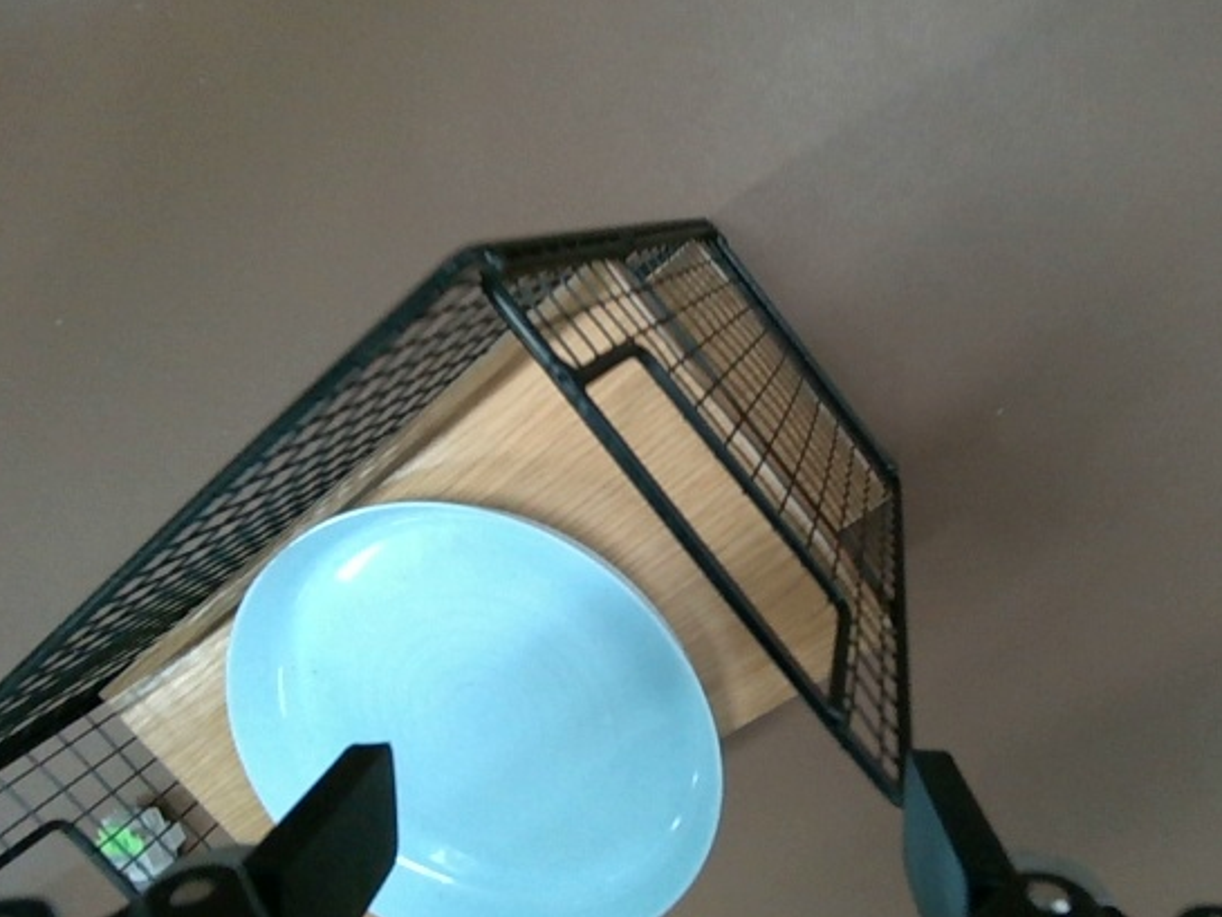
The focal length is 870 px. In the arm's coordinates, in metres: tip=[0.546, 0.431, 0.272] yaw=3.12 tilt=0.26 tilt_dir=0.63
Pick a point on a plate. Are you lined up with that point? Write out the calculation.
Plate: at (458, 633)
Where the gripper would land: (756, 544)
Error right in the image ≈ -0.102 m
Error up in the image ≈ -0.036 m
Image right, in the arm's axes = (cos(yaw), sin(yaw)) = (cos(3.12), sin(3.12)) = (-1.000, 0.022)
Image up, in the arm's axes = (-sin(yaw), cos(yaw)) = (-0.022, -1.000)
Move = error right × image right + error up × image up = -0.102 × (-1.000, 0.022) + (-0.036) × (-0.022, -1.000) = (0.103, 0.034) m
Target = tip + move = (0.546, 0.431) + (0.103, 0.034) = (0.649, 0.465) m
Distance to move = √(0.103² + 0.034²) = 0.108 m
Lined up (within 0.02 m)? 0.108 ≥ 0.02, so no
